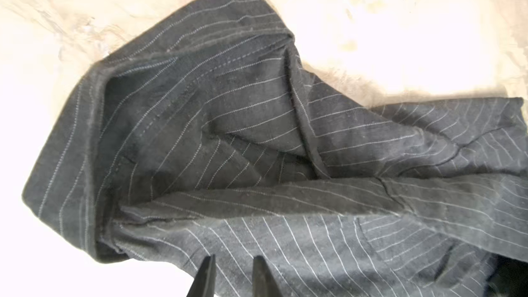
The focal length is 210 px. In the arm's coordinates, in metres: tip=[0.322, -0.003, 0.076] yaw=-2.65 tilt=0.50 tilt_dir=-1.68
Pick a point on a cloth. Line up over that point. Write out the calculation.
Cloth: at (206, 152)
Where the gripper would land: (205, 216)
Gap right in the picture ≈ 0.000 m
Gap up in the picture ≈ 0.045 m
Picture right, in the arm's axes = (cos(yaw), sin(yaw)) = (cos(-2.65), sin(-2.65)) = (-0.882, -0.472)
Picture up, in the arm's axes = (-sin(yaw), cos(yaw)) = (0.472, -0.882)
Move = gap right × picture right + gap up × picture up = 0.000 × (-0.882, -0.472) + 0.045 × (0.472, -0.882) = (0.021, -0.040) m
Goal = tip + move = (0.322, -0.003) + (0.021, -0.040) = (0.343, -0.043) m
Distance to move = √(0.021² + (-0.040)²) = 0.045 m
Lined up already (within 0.02 m)? 0.045 ≥ 0.02, so no
